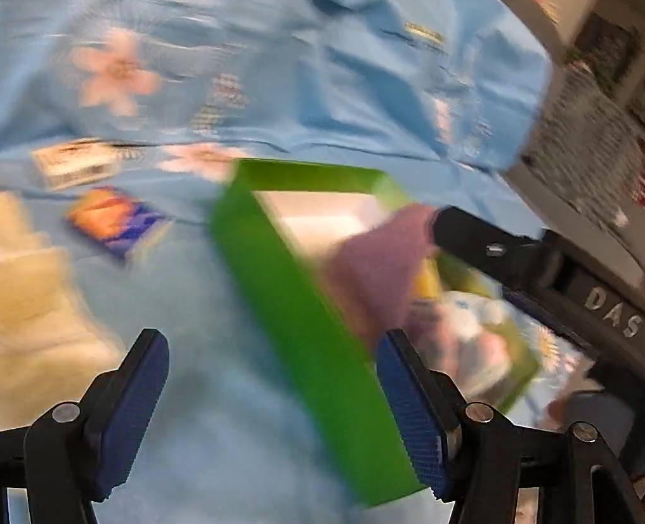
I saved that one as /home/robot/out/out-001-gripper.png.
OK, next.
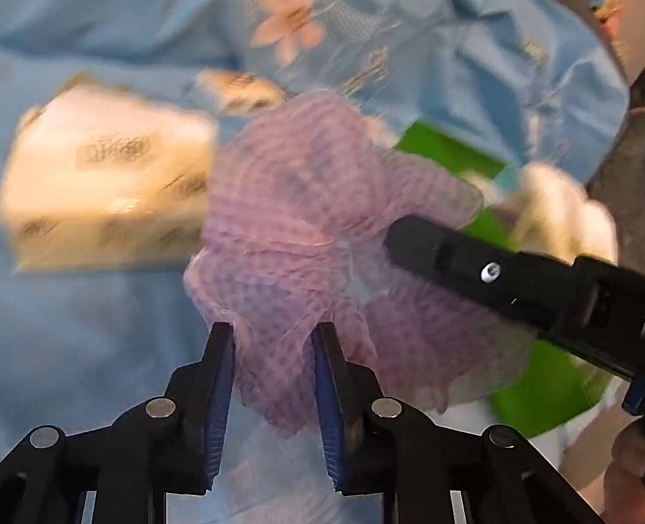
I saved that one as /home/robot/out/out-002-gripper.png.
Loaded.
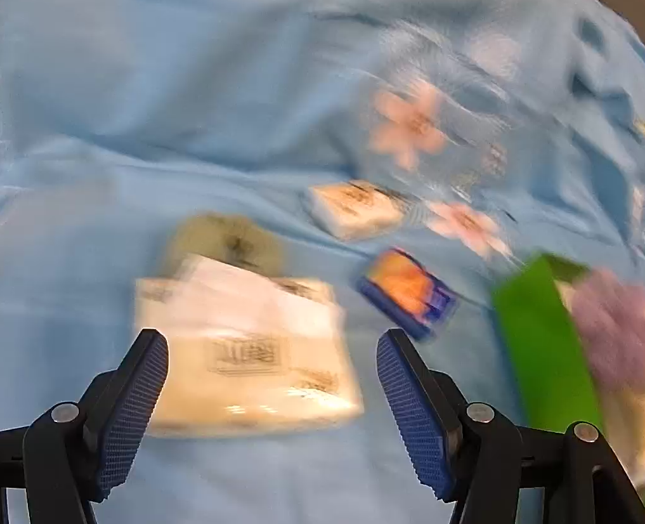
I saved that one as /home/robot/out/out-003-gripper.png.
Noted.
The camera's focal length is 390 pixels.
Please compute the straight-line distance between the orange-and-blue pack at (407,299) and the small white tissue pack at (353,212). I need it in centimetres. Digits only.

9.5

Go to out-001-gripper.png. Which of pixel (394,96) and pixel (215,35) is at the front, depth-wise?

pixel (215,35)

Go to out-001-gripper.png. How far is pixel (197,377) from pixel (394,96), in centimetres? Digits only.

50.0

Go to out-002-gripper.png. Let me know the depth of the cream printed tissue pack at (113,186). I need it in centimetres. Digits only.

16.3

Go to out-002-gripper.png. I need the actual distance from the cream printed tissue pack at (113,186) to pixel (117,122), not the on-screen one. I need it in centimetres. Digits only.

4.5

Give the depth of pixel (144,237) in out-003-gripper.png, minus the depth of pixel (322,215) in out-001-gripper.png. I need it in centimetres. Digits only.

-13.0

